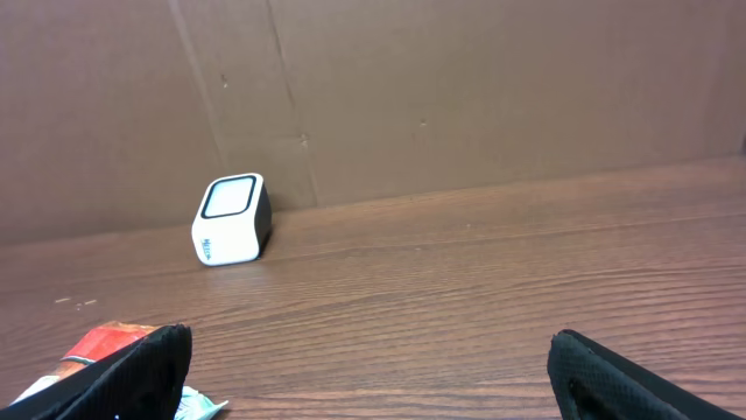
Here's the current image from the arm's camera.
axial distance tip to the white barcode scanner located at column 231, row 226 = 0.375m
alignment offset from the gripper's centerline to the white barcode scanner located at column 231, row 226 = 0.187m to the left / 0.160m down
